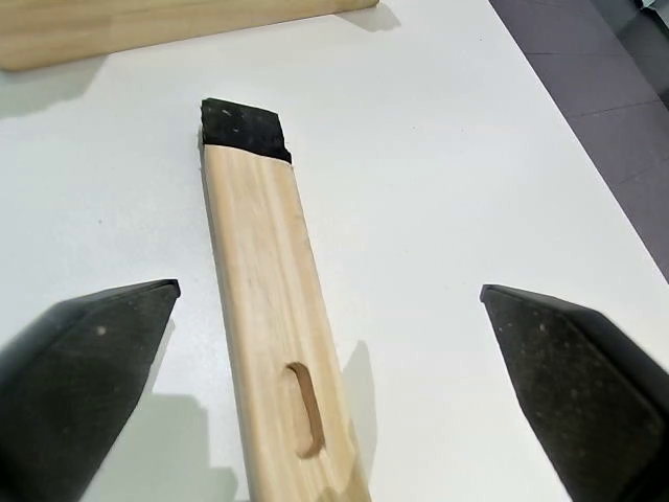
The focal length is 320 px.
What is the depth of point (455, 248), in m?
0.18
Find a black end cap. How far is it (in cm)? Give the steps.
Pixel: (243, 127)
Endpoints: (201, 119), (283, 137)
Apparent span = sqrt((283 - 201)**2 + (137 - 119)**2) = 84 px
Physical span ~ 3.7 cm
Distance = focal length * physical span / apparent span = 320 * 3.7 / 84 = 14.1 cm
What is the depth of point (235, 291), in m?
0.12
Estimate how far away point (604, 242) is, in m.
0.24
